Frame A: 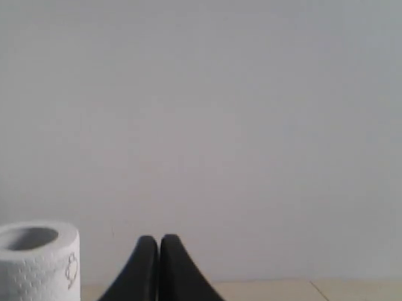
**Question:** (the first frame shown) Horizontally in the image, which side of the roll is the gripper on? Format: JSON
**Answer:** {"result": "right"}

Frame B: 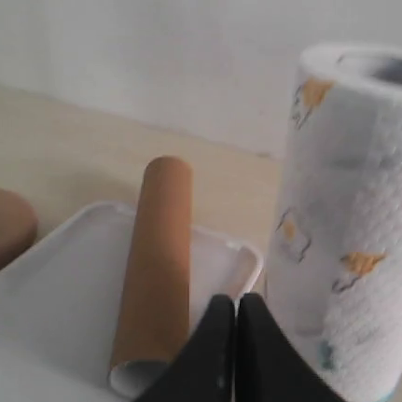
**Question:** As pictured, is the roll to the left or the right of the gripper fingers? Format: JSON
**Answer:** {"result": "right"}

